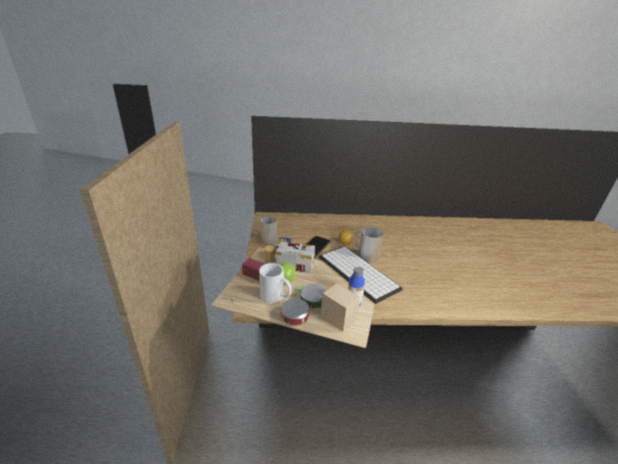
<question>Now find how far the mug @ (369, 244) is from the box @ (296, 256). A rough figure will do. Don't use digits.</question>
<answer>twenty-seven centimetres</answer>
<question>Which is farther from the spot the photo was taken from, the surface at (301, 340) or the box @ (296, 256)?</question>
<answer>the surface at (301, 340)</answer>
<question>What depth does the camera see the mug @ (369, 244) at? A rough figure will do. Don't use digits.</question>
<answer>one hundred twenty-two centimetres</answer>
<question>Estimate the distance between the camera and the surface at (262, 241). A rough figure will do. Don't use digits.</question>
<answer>one hundred thirty-four centimetres</answer>
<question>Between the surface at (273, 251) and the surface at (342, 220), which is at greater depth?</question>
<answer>the surface at (342, 220)</answer>
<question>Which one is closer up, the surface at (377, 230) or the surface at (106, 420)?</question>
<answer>the surface at (377, 230)</answer>
